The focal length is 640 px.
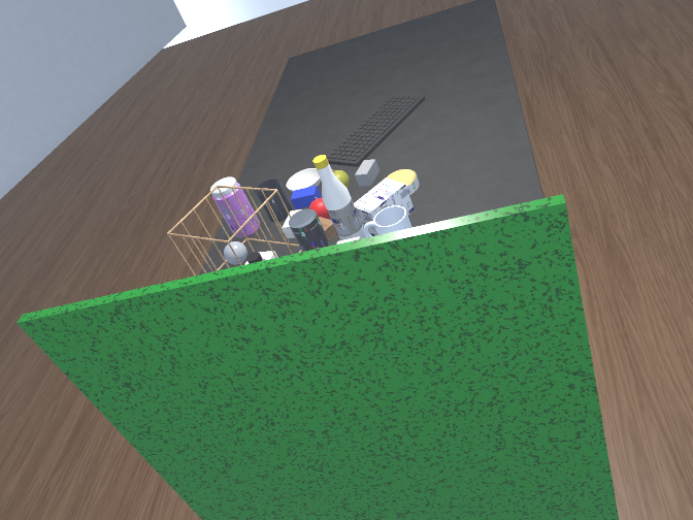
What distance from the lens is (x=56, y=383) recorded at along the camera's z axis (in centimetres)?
256.3

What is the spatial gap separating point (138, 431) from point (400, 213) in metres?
0.686

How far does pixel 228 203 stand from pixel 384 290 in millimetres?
775

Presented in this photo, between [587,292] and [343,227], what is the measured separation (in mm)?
938

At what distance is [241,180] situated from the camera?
193.4 centimetres

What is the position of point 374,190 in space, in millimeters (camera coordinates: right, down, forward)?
(66, -162, 1477)

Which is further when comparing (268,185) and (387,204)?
(268,185)

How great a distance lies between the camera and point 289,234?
5.195 ft

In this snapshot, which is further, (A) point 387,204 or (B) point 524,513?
(A) point 387,204

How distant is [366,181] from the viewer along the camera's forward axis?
164.5 cm

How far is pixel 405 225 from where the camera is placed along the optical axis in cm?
134.2

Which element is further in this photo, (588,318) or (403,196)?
(588,318)

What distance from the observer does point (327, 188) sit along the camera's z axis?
1376 mm

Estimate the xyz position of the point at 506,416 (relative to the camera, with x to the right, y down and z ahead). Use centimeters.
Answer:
(27.8, 27.0, 109.5)

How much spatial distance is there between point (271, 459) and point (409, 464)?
269 millimetres

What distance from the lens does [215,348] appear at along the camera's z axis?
1.051 m

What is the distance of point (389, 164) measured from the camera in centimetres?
170.2
